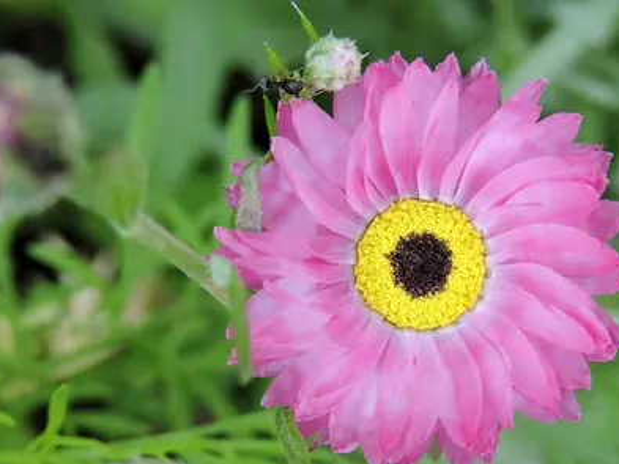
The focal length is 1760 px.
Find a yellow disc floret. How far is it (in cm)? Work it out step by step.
Location: (421, 265)
Opposite edges: (355, 282), (484, 246)
Size in the image = √((484 − 355)² + (282 − 246)²) = 134 px
Real size ≈ 1.4 cm
Depth = focal length × real size ÷ size in the image = 1760 × 1.4 ÷ 134 = 18.4 cm
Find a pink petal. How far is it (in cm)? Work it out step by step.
Location: (533, 178)
Opposite edges: (460, 200), (591, 165)
Size in the image = √((591 − 460)² + (200 − 165)²) = 136 px
Real size ≈ 1.3 cm
Depth = focal length × real size ÷ size in the image = 1760 × 1.3 ÷ 136 = 16.8 cm
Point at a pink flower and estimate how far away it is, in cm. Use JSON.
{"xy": [430, 265], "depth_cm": 17.6}
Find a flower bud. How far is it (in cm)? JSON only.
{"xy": [0, 136], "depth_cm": 19.7}
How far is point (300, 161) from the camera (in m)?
0.166
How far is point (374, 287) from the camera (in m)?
0.178
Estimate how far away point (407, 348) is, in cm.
17.6
